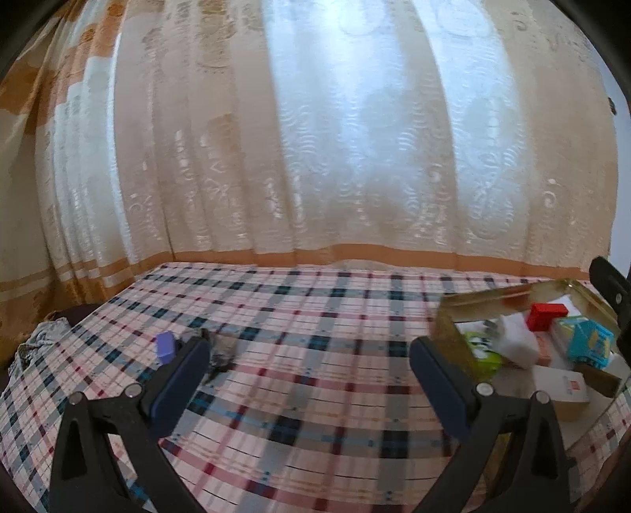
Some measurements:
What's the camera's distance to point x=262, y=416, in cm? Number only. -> 17.0
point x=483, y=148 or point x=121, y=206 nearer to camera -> point x=483, y=148
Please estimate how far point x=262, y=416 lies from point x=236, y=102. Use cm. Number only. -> 43.0
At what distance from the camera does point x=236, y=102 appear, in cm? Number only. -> 31.5
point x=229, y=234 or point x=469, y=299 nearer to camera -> point x=469, y=299
